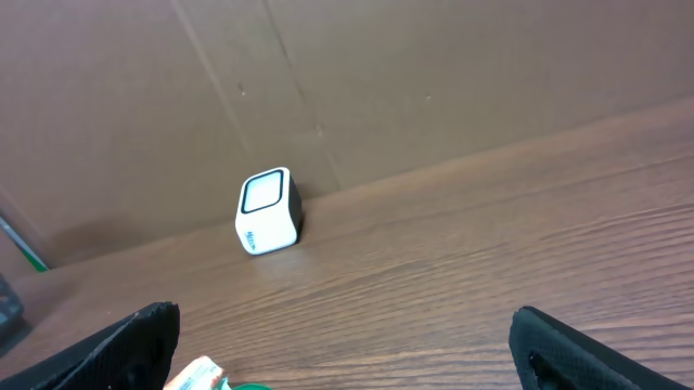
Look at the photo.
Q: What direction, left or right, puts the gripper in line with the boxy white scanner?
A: left
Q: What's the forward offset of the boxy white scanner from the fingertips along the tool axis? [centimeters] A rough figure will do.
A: roughly 39 cm
